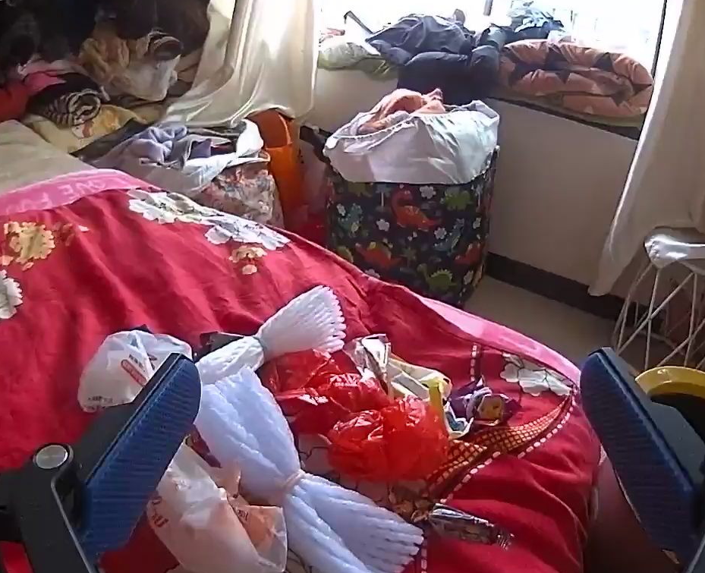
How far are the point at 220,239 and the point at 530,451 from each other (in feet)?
1.429

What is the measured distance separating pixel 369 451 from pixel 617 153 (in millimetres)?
1444

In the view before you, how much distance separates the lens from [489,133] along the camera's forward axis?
1297 millimetres

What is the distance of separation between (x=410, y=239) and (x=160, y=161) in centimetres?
79.4

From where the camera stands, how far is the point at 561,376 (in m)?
0.433

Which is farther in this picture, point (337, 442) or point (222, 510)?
point (337, 442)

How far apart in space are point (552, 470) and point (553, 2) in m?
2.246

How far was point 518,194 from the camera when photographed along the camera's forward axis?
1.542 meters

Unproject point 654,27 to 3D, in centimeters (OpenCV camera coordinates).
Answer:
(138.5, -115.7, 156.6)

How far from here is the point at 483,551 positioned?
26.3 cm

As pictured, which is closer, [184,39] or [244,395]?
[244,395]

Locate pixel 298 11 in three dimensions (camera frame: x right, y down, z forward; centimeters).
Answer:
(-23.1, -108.1, 161.2)

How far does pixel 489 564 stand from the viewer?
10.01 inches

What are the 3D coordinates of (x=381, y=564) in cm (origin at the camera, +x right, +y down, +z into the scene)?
(1.3, 15.8, 23.1)

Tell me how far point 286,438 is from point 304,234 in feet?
5.063

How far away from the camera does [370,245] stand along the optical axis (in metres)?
1.399

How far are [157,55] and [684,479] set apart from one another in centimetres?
186.6

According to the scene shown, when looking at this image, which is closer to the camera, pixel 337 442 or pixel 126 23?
pixel 337 442

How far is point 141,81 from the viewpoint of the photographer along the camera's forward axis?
4.943ft

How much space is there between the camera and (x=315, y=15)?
1601 mm

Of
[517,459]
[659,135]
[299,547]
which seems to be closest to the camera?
[299,547]

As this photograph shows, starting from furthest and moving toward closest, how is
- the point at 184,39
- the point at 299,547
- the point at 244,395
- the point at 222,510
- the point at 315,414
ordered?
the point at 184,39, the point at 315,414, the point at 244,395, the point at 299,547, the point at 222,510

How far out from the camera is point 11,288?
41.1 centimetres
